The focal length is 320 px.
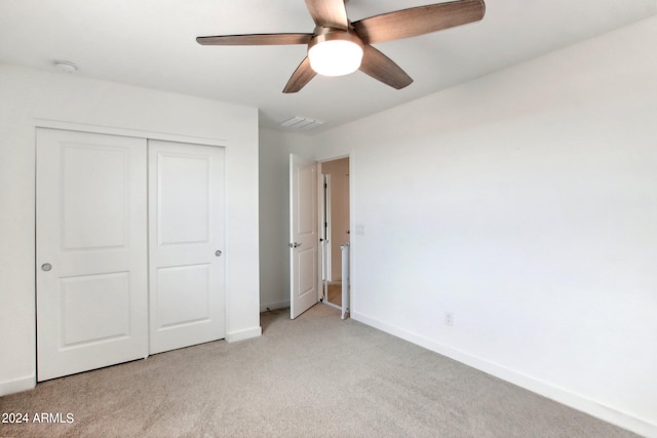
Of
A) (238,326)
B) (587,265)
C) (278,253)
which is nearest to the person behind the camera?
(587,265)

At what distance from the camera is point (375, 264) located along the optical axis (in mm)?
3623

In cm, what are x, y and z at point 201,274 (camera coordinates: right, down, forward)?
(-126, 55, 318)

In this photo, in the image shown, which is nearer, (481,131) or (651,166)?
(651,166)

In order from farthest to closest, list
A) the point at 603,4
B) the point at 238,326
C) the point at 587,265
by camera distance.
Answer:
1. the point at 238,326
2. the point at 587,265
3. the point at 603,4

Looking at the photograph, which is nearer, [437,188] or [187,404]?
[187,404]

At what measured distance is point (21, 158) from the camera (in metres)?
2.36

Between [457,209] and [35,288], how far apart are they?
11.3 ft

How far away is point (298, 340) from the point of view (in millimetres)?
3246

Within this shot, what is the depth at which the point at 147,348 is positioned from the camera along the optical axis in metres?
2.88

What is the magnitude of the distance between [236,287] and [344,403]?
1638mm

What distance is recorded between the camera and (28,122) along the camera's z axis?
7.80 feet

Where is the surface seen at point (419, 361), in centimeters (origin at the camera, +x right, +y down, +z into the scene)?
(79, 125, 279)

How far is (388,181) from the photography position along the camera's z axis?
3436 millimetres

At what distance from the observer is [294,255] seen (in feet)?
12.7

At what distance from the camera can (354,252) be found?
12.7ft

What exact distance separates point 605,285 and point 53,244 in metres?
3.94

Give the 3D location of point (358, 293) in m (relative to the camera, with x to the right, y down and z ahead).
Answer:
(0.36, 0.90, 3.84)

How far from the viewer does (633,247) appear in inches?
75.0

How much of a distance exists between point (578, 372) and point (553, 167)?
138 cm

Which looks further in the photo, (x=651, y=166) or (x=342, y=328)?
(x=342, y=328)

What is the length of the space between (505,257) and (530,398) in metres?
0.98

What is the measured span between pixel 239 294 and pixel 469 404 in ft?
7.39
